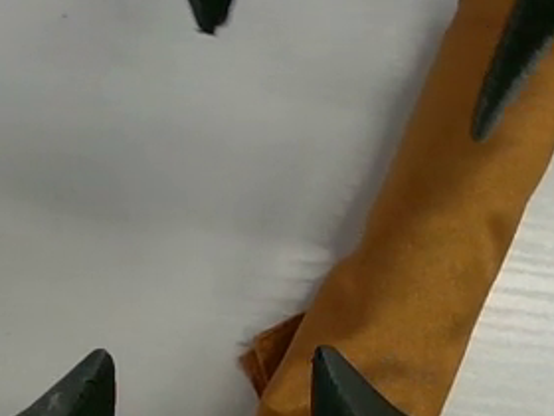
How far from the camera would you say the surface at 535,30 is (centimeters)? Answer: 13.5
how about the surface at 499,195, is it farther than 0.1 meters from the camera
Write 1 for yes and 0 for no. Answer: 1
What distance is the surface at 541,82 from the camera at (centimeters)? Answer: 22.8
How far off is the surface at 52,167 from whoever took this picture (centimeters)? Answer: 23.5
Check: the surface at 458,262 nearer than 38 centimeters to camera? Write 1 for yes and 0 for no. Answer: 1
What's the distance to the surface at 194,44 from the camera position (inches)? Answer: 9.8
